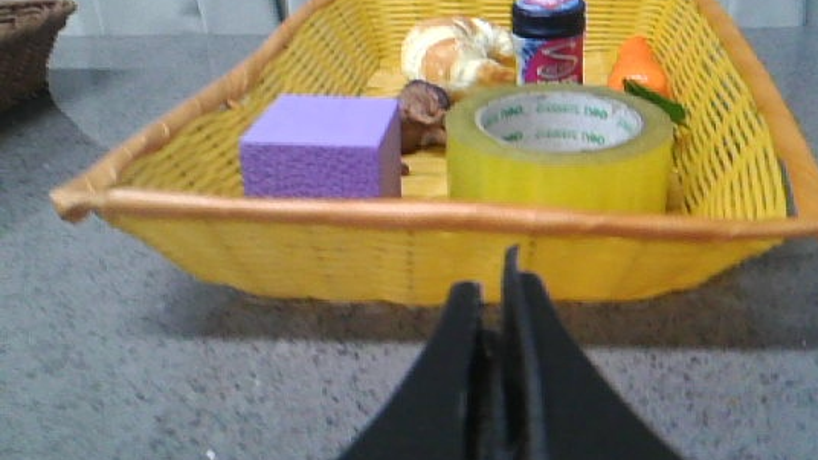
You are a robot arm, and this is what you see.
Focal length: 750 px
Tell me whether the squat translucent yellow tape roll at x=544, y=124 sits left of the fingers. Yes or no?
No.
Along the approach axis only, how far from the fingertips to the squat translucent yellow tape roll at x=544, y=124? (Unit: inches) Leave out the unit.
11.3
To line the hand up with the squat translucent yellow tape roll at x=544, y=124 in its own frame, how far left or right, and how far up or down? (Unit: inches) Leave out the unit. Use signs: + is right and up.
(1.1, -2.8)
